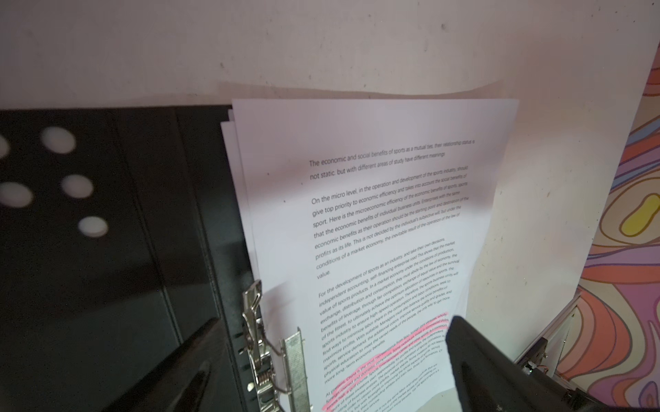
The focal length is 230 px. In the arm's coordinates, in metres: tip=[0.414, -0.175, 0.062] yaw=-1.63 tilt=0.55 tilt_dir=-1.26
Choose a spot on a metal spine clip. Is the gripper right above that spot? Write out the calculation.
Metal spine clip: pixel (257, 345)
Where the gripper would land: (289, 276)
Offset right in the image ≈ -0.021 m
Offset up in the image ≈ -0.035 m
Image right, in the arm's axes = (cos(yaw), sin(yaw)) = (cos(-1.63), sin(-1.63)) = (-0.059, -0.998)
Image up, in the arm's axes = (-sin(yaw), cos(yaw)) = (0.998, -0.059)
Move = offset right × image right + offset up × image up = -0.021 × (-0.059, -0.998) + (-0.035) × (0.998, -0.059) = (-0.034, 0.023) m
Target = tip + move = (0.414, -0.175) + (-0.034, 0.023) = (0.380, -0.152) m
Length of the move = √((-0.034)² + 0.023²) = 0.041 m
Lined up (within 0.02 m)? 0.041 ≥ 0.02, so no
